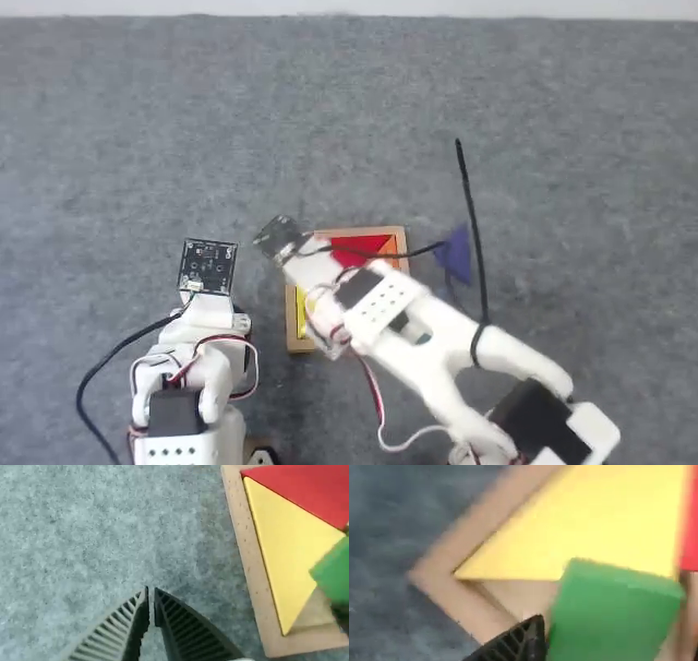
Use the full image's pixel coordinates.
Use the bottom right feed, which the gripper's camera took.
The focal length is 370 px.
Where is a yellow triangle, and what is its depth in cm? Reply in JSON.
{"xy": [611, 506], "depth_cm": 11.4}
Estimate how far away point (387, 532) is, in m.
0.122
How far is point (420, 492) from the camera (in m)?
0.119
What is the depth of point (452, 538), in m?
0.113
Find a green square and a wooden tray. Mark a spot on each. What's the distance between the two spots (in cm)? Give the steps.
Green square: at (611, 620), depth ≈ 11.5 cm
Wooden tray: at (489, 520), depth ≈ 11.2 cm
Gap in the image plane ≈ 4.8 cm
Depth gap = 11.5 − 11.2 = 0.3 cm
Distance = √(gap in the image plane² + depth gap²) = √(4.8² + 0.3²) = 4.8 cm
